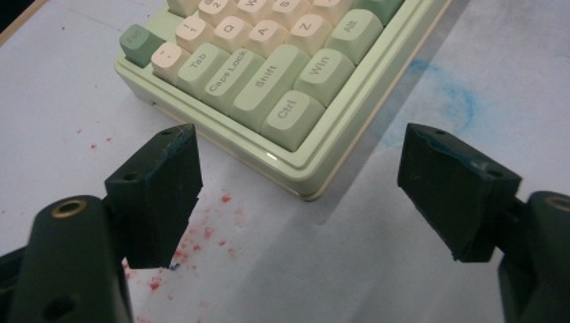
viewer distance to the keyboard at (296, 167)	11.2 cm
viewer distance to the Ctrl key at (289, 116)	11.3 cm
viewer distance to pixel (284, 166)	11.5 cm
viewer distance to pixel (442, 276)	10.1 cm
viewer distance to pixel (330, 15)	13.0 cm
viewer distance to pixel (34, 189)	18.8 cm
